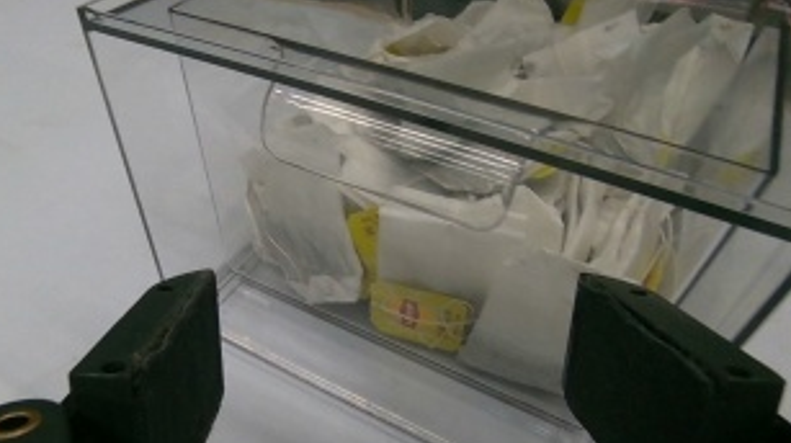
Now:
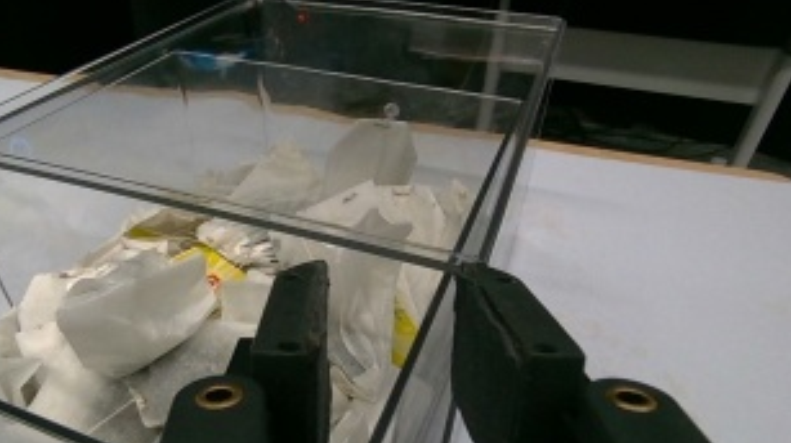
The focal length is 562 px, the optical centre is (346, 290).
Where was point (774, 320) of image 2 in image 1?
out of view
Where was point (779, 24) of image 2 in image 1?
out of view
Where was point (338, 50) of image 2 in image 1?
out of view
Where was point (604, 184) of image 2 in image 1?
hidden
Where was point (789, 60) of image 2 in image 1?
out of view
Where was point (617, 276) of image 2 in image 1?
out of view
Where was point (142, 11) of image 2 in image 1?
out of view
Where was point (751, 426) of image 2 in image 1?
out of view
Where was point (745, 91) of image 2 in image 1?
out of view
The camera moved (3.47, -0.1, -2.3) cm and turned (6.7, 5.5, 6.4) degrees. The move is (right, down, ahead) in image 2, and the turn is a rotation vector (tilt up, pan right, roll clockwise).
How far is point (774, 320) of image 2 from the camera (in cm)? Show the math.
In image 1: out of view, so can't triangulate
Estimated depth ≈ 26.1 cm
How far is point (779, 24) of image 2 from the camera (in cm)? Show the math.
In image 1: out of view, so can't triangulate
Estimated depth ≈ 144.9 cm
